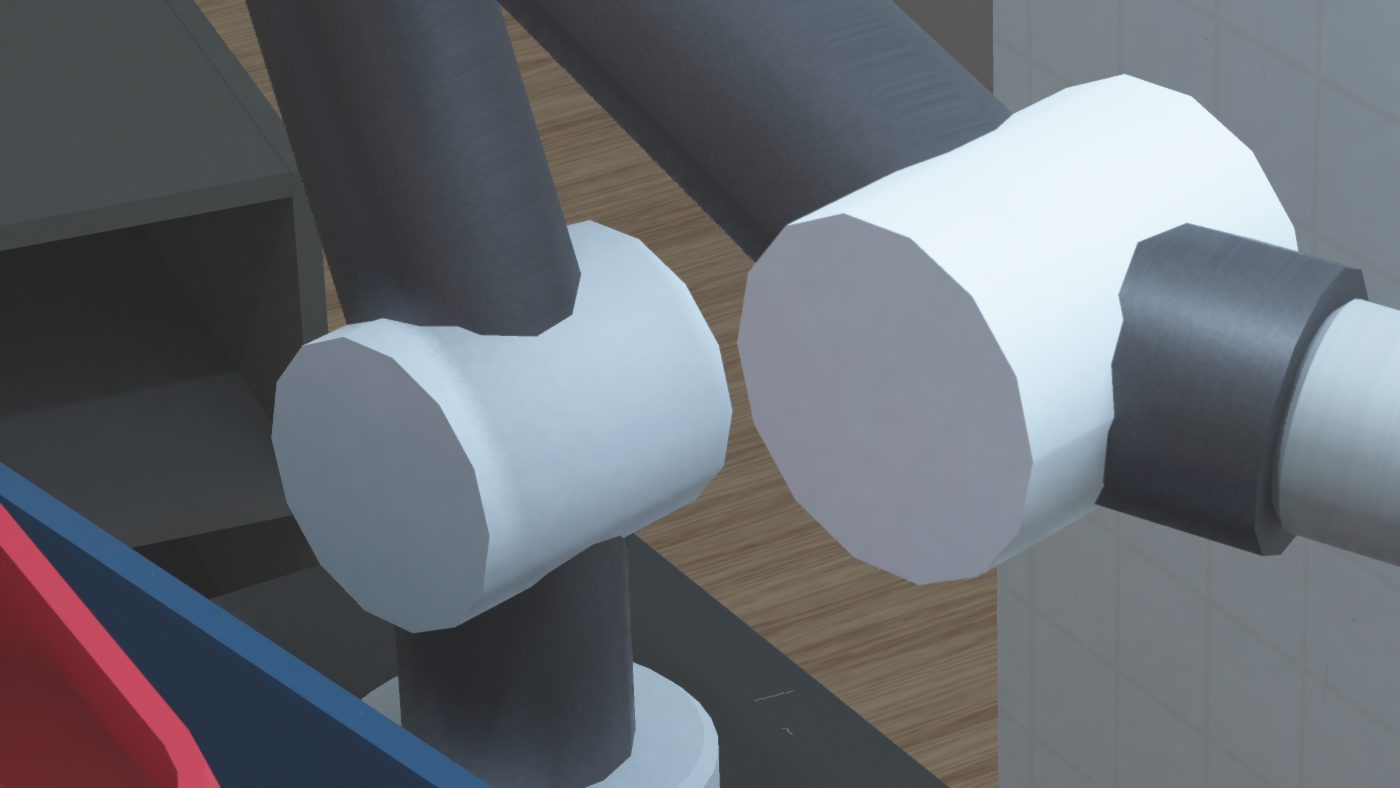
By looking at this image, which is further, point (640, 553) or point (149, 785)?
point (640, 553)

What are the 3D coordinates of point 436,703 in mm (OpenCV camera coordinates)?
(-75, 88, 1530)

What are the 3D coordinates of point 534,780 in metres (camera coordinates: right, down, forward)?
(-0.047, 0.110, 1.533)

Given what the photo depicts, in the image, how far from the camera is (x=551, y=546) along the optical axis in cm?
148.5

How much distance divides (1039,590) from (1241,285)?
0.708m

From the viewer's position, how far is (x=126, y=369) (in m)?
2.309

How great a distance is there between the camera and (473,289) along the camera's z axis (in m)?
1.474

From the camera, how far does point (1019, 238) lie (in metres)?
1.175

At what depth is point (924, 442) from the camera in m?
1.186

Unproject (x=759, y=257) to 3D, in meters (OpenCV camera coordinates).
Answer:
(0.014, -0.032, 1.252)

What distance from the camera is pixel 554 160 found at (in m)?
3.842

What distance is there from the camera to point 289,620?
5.580ft

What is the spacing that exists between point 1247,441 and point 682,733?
425 millimetres

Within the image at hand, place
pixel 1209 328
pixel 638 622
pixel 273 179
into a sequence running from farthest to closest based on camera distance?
pixel 273 179
pixel 638 622
pixel 1209 328

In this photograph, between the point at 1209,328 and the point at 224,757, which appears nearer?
the point at 1209,328

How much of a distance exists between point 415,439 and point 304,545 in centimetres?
78.6

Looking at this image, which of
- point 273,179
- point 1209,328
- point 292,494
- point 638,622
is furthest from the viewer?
point 273,179

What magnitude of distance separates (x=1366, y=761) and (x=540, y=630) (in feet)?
1.112

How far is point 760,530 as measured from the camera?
335.7 centimetres

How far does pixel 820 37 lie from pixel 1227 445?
14.8cm

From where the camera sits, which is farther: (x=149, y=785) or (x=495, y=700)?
(x=495, y=700)

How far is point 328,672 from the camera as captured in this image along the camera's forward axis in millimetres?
1672

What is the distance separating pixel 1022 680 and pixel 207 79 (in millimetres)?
504
